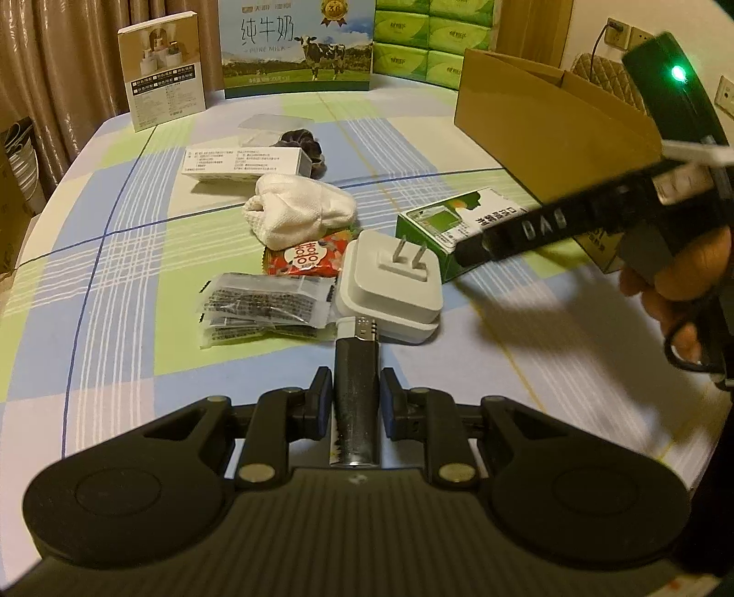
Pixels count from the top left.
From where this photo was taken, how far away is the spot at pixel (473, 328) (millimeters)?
218 mm or so.
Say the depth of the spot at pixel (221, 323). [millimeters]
Its depth is about 192 mm.
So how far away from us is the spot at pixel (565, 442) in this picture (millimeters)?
About 63 mm.
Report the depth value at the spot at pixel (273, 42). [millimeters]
Looks like 461 mm.
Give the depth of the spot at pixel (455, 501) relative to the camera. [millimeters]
Roughly 53 mm.
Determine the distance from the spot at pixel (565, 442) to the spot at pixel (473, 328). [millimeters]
roughly 158 mm
